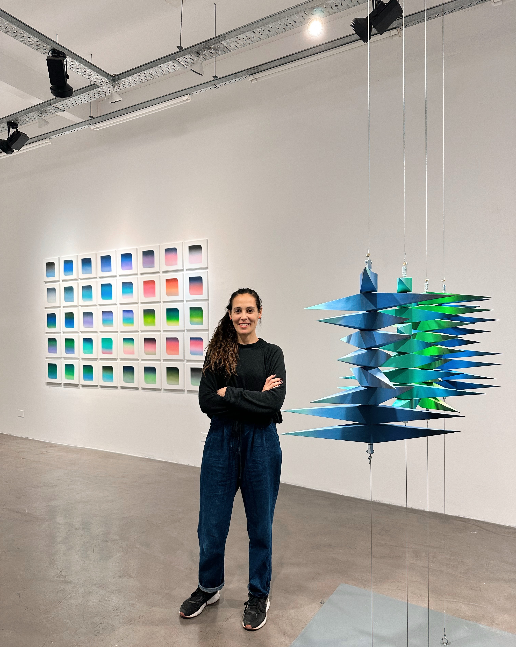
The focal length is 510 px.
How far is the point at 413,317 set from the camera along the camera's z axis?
1479mm

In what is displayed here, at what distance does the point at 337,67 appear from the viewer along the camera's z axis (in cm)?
451

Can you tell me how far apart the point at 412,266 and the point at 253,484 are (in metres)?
2.47

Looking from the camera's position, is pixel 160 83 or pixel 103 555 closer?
pixel 103 555

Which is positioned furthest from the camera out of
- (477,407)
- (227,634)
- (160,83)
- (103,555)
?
(160,83)

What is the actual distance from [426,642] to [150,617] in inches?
51.5

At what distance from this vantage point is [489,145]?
3.82 metres

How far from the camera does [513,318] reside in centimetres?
373

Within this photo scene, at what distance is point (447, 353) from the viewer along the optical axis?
1.68m

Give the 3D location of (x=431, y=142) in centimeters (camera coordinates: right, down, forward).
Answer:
(139, -145, 407)

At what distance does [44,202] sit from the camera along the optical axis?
674 centimetres

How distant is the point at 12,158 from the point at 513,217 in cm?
651

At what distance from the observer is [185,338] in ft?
18.2

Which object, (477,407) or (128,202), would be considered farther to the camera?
(128,202)

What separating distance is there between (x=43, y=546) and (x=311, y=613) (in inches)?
75.0

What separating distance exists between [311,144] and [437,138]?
3.72 feet

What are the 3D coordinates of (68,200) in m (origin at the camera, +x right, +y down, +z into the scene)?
(-2.42, -1.57, 6.49)

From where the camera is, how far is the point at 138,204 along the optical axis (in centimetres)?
585

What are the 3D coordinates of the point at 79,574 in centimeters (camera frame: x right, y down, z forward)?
(-105, 148, 300)

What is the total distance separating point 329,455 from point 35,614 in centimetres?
267

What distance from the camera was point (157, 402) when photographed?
5727 millimetres

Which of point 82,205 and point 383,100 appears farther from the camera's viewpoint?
point 82,205

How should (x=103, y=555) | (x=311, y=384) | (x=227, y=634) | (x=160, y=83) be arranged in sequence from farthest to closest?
1. (x=160, y=83)
2. (x=311, y=384)
3. (x=103, y=555)
4. (x=227, y=634)
